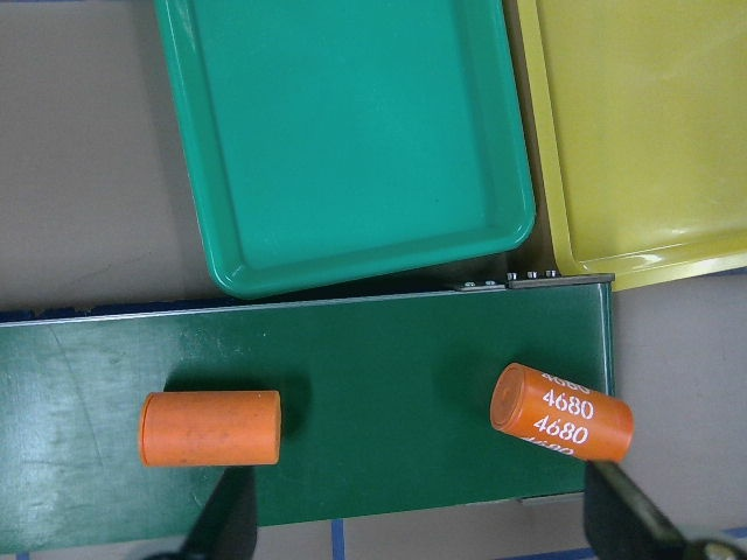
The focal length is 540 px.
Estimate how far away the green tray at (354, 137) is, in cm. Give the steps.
Real size ≈ 24.9 cm
Edge pixels: (185, 152), (514, 93)
Apparent size = √((514 − 185)² + (152 − 93)²) = 334 px
Distance from the camera = focal length × real size ÷ apparent size = 540 × 24.9 ÷ 334 = 40.3 cm
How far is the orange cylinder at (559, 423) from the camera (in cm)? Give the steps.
Real size ≈ 4.4 cm
Edge pixels: (551, 448), (573, 384)
Apparent size = √((573 − 551)² + (448 − 384)²) = 68 px
Distance from the camera = focal length × real size ÷ apparent size = 540 × 4.4 ÷ 68 = 34.9 cm
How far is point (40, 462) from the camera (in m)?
0.353
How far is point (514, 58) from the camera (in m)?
0.420
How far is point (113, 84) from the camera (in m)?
0.408
